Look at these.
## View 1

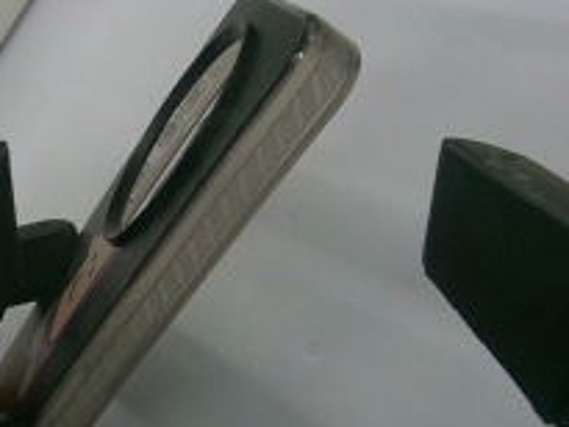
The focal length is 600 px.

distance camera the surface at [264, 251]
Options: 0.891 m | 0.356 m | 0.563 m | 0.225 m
0.225 m

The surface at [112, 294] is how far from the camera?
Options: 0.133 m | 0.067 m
0.133 m

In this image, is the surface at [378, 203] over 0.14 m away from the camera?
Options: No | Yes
Yes

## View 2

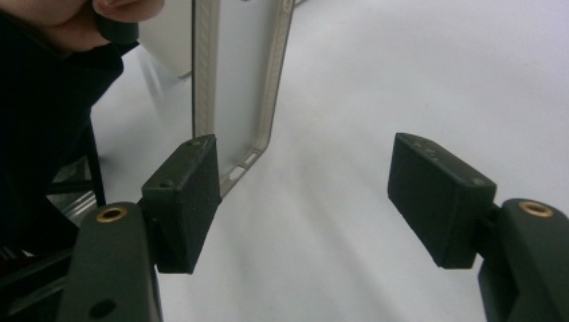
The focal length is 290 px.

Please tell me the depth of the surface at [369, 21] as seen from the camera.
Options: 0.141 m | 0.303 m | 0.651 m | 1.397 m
0.303 m

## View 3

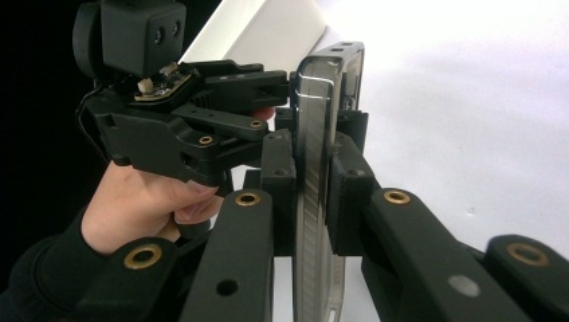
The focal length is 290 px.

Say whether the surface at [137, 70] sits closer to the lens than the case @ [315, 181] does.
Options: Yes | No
No

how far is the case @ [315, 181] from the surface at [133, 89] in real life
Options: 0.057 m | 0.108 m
0.108 m

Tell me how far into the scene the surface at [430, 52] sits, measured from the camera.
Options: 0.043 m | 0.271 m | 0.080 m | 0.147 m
0.271 m

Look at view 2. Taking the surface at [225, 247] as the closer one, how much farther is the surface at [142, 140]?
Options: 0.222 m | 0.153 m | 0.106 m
0.106 m

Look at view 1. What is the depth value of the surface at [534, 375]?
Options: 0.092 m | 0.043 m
0.092 m

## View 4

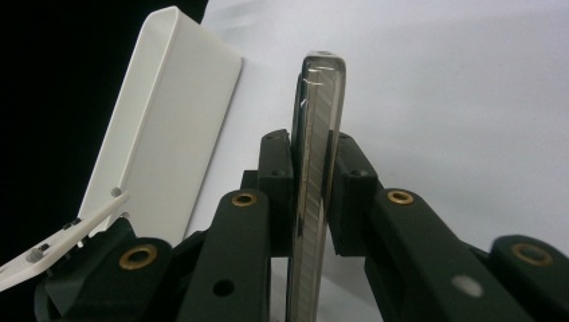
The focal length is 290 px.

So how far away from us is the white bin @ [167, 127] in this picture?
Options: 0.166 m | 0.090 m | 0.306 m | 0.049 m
0.306 m

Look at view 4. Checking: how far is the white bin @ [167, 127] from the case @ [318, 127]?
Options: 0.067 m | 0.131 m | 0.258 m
0.258 m

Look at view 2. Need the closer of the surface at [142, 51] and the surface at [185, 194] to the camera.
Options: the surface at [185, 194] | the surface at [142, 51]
the surface at [185, 194]

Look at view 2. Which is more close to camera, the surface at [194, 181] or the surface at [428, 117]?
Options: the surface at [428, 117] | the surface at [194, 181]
the surface at [194, 181]

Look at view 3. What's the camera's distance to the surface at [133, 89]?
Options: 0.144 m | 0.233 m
0.144 m

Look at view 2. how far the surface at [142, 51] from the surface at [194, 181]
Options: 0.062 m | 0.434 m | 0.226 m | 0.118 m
0.434 m

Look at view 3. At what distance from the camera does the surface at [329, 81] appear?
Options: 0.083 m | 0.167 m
0.083 m

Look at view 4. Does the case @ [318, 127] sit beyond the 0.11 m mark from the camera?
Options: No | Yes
No

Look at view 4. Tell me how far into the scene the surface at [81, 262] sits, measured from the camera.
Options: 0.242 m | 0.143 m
0.143 m

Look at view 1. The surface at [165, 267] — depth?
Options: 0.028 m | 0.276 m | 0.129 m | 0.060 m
0.129 m

